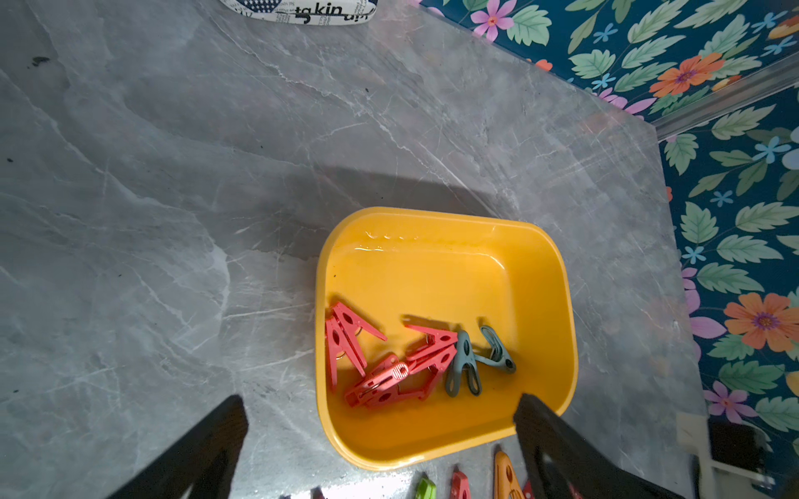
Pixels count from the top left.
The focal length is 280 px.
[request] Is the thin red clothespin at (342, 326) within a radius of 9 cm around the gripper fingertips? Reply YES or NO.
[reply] NO
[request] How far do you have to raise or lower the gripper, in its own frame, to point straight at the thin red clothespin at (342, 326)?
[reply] down: 6.8 cm
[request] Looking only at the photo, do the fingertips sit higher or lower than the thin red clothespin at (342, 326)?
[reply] lower
